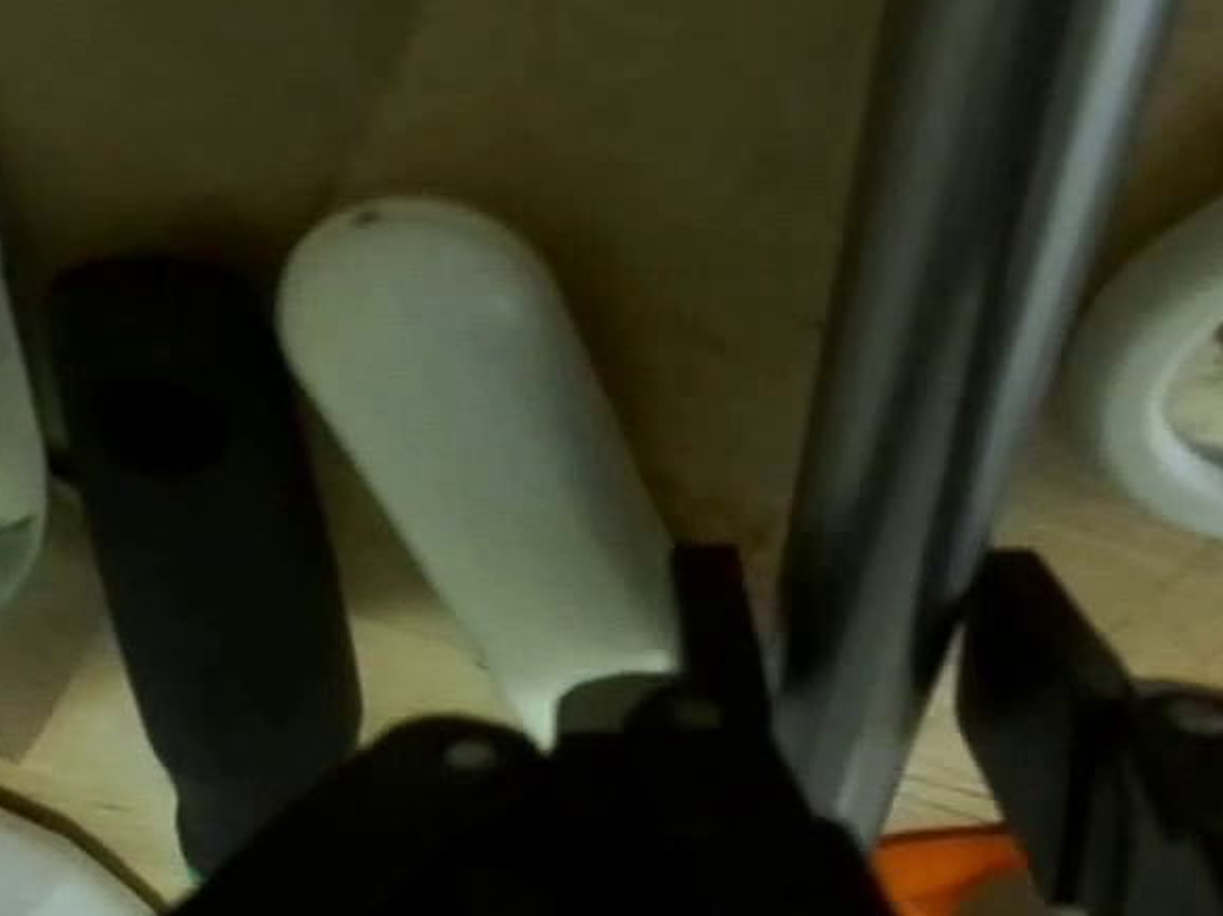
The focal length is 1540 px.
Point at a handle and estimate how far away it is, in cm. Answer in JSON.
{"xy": [179, 393], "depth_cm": 15.7}
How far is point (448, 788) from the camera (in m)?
0.115
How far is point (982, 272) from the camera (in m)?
0.128
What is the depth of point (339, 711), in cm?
19.8
